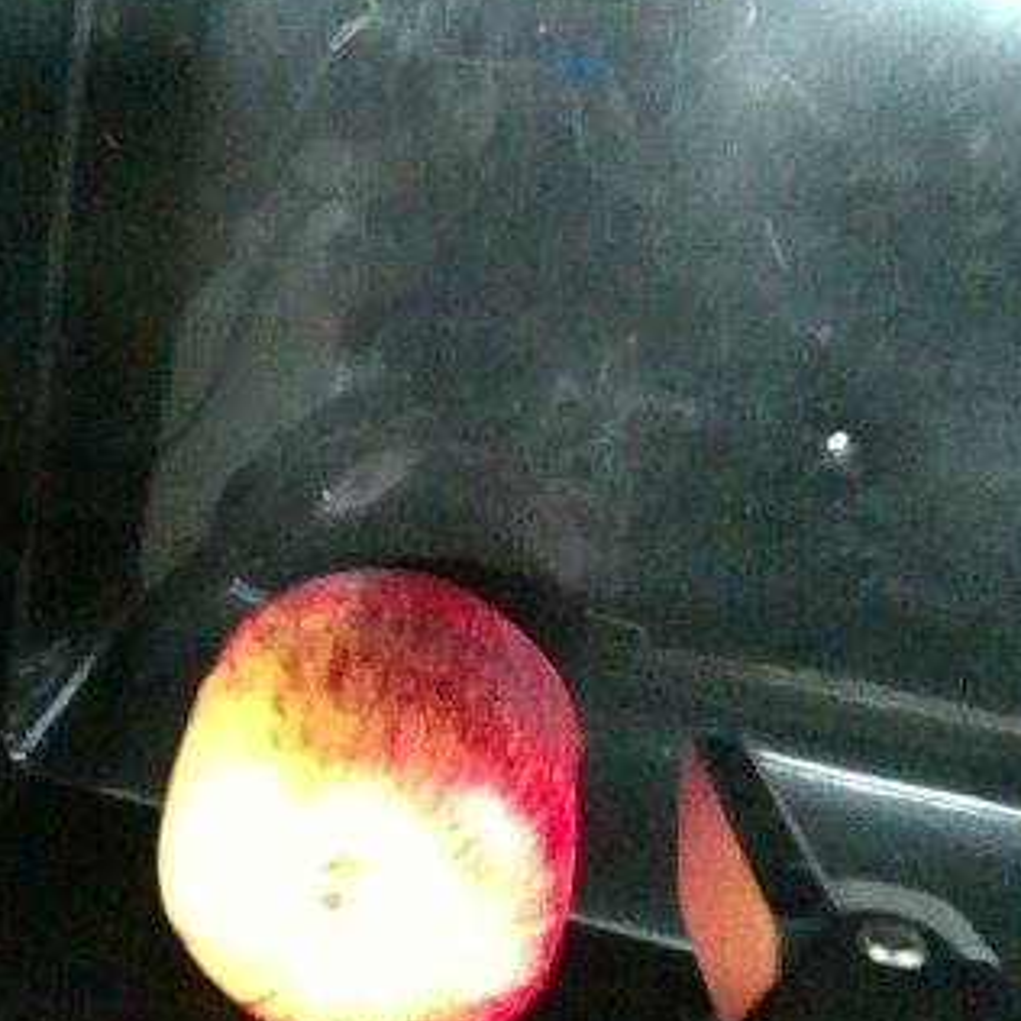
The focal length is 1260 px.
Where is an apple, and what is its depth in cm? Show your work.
Position in the image: (369, 793)
Endpoints: (179, 746), (572, 877)
Size in the image = sqrt((572 - 179)^2 + (877 - 746)^2) = 414 px
Actual size: about 6.5 cm
Depth = focal length * actual size / size in the image = 1260 * 6.5 / 414 = 19.8 cm
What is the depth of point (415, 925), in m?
0.19
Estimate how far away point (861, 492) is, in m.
0.23
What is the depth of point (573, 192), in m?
0.23
